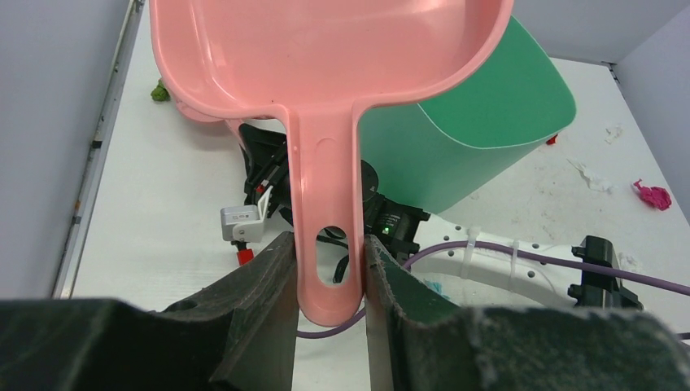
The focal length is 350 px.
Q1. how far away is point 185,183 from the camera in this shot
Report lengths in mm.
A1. 525 mm.

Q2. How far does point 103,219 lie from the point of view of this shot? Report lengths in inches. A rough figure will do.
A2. 19 in.

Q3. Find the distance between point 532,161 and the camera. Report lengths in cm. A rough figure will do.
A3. 71 cm.

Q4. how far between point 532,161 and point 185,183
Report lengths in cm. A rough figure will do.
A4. 65 cm.

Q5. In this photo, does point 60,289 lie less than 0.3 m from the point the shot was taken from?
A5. Nope.

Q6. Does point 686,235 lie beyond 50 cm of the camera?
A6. Yep.

